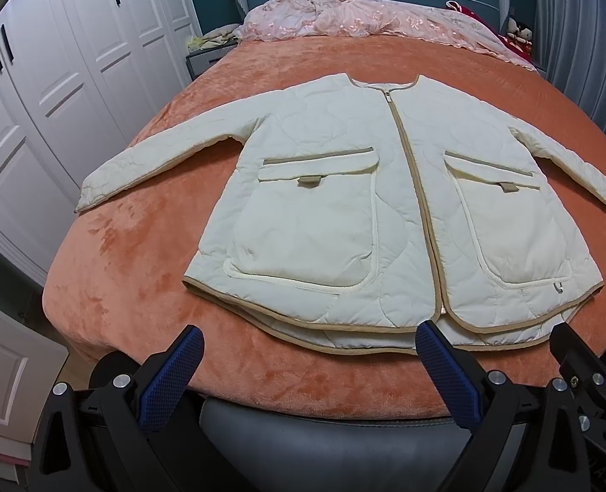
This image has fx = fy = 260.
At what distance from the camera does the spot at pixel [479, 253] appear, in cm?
22.5 centimeters
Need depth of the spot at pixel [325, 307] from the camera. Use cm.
21.6 centimeters
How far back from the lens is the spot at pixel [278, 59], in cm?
77.2 centimeters
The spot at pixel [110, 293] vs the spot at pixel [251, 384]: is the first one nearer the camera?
Nope
